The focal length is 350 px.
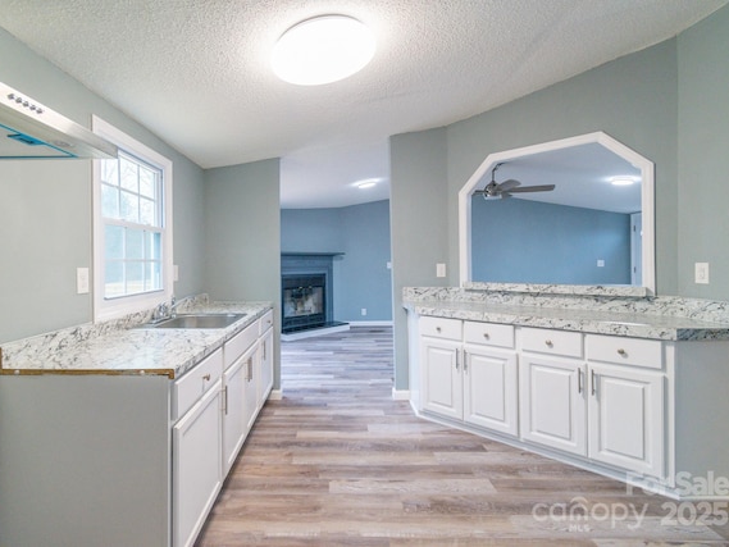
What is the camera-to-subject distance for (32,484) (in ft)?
3.98

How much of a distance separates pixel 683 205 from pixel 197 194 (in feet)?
11.7

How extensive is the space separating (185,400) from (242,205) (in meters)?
2.28

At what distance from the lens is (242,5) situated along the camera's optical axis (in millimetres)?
1372

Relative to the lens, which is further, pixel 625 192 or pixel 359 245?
pixel 359 245

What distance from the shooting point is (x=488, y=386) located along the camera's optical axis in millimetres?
2441

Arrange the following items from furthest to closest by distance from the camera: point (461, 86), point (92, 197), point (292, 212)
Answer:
point (292, 212) → point (461, 86) → point (92, 197)

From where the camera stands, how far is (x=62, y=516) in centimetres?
121

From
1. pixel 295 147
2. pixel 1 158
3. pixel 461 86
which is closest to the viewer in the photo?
pixel 1 158

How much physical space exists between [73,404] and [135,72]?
4.91 ft

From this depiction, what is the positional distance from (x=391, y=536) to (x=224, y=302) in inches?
92.1

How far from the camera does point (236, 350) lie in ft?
6.82

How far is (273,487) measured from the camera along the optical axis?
1.90 metres

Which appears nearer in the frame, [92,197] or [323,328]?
[92,197]

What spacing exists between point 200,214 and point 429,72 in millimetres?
2263

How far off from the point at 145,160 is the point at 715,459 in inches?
147

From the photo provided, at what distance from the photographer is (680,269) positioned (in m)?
2.24

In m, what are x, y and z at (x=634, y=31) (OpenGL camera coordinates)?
(1.56, 1.41, -2.13)

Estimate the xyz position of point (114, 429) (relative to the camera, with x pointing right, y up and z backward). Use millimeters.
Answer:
(-900, -562, -1222)

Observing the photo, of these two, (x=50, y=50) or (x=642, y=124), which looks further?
(x=642, y=124)

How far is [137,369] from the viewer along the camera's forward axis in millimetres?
1229

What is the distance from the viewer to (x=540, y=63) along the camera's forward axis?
2.33m

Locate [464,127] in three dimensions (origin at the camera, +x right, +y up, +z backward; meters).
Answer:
(0.85, 1.25, -3.08)
